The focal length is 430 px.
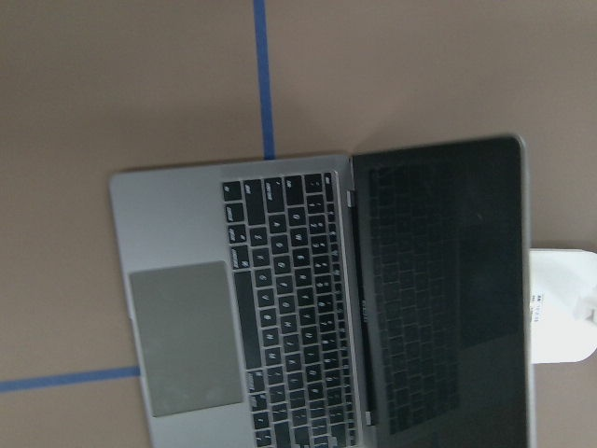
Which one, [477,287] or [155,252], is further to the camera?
[155,252]

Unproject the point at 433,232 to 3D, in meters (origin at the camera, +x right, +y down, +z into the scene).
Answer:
(0.096, 0.005, 0.308)

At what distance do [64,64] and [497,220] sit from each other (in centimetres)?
35.5

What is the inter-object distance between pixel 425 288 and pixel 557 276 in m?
0.211

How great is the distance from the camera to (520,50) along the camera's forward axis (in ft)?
1.396

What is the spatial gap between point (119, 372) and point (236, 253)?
0.153 m

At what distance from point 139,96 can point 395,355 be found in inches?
12.64

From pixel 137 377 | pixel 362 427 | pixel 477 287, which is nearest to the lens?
pixel 477 287

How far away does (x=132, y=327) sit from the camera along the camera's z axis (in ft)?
1.287

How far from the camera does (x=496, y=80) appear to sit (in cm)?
42.5

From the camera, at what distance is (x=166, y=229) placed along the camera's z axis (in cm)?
38.4

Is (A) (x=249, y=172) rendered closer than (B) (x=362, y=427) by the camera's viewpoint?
Yes

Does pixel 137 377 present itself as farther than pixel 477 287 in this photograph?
Yes

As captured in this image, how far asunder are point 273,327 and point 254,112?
0.200 metres

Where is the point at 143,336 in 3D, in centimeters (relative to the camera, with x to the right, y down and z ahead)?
(-14.0, 10.0, 39.1)

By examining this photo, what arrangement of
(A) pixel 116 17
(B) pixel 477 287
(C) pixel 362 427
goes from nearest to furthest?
(B) pixel 477 287
(A) pixel 116 17
(C) pixel 362 427

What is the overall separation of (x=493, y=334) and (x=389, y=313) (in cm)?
11.9

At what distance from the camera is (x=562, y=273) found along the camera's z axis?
453mm

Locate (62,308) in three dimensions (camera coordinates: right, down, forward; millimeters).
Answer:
(-208, 73, 382)

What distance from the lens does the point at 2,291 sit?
0.373 m

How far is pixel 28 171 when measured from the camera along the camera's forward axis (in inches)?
14.39

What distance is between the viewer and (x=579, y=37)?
0.434 m

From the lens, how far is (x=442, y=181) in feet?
0.930
